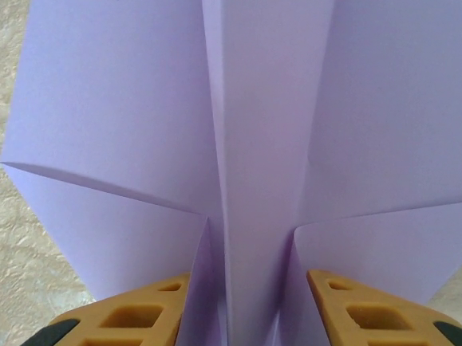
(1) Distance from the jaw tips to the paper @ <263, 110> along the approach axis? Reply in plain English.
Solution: The forward offset of the paper @ <263, 110> from the gripper's fingertips along the gripper's pointing direction is 0.7 in.
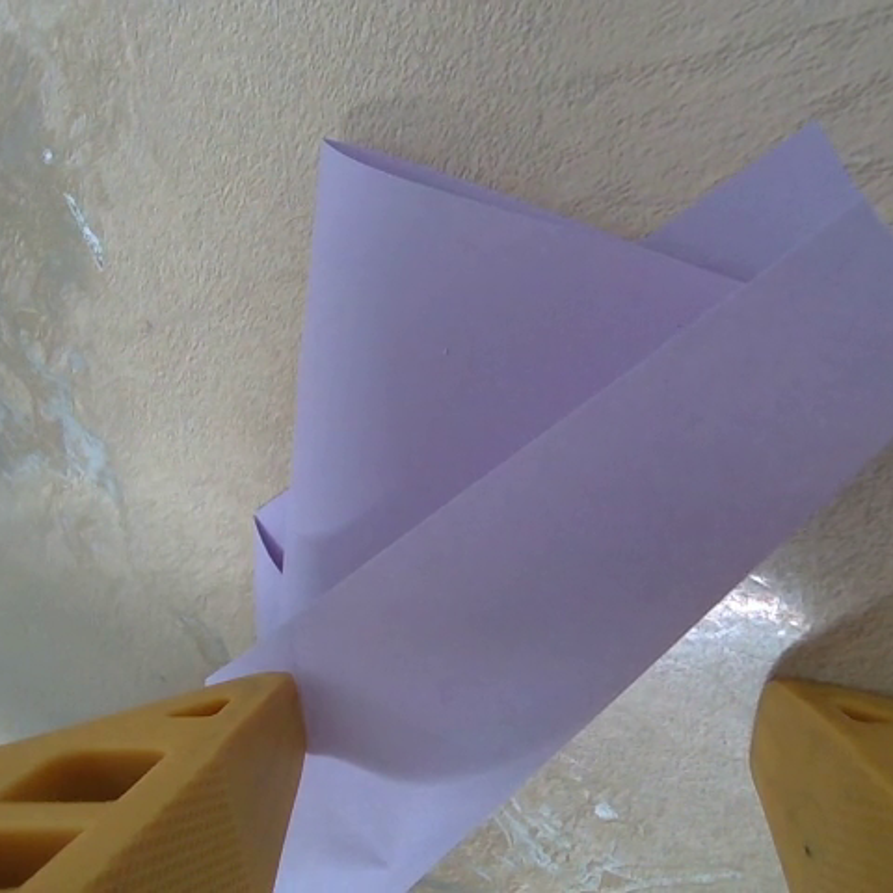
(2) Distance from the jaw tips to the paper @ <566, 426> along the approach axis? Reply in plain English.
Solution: The forward offset of the paper @ <566, 426> from the gripper's fingertips along the gripper's pointing direction is 0.3 in.
